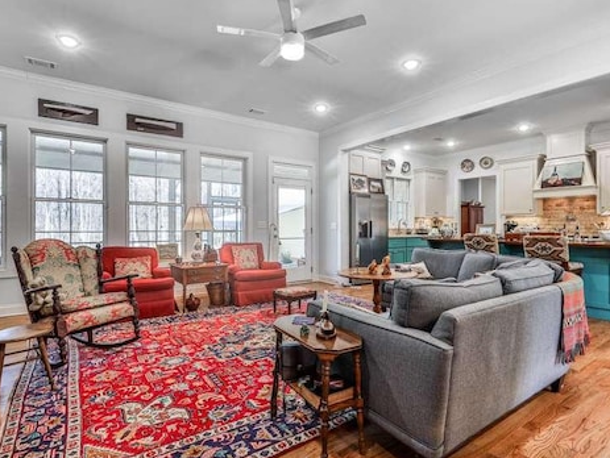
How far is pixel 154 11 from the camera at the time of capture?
110 inches

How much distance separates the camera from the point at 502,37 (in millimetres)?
3353

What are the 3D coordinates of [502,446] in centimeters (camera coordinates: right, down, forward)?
(100, 111, 195)

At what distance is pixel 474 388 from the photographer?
1.74 metres

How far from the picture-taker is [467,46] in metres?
3.52

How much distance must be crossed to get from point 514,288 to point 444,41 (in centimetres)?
254

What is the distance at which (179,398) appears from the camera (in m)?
2.29

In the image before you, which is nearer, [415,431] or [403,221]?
[415,431]

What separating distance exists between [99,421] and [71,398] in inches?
16.1

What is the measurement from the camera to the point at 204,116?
544 centimetres

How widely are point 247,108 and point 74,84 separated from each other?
7.71 feet

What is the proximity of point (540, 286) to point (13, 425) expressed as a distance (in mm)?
3179

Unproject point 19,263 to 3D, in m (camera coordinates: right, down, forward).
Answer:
(-2.40, 0.29, 2.82)

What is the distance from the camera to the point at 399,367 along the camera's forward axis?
66.9 inches

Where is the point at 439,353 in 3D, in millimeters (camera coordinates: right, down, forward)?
(551, 511, 1541)

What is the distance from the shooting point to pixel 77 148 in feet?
14.9

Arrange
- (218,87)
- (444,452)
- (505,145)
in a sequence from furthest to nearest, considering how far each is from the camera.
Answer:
1. (505,145)
2. (218,87)
3. (444,452)

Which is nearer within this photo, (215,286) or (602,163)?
(215,286)

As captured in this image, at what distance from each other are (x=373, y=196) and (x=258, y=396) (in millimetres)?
5100

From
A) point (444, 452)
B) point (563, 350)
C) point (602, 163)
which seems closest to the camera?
point (444, 452)

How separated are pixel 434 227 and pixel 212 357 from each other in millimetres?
6852

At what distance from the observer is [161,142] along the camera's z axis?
16.7ft
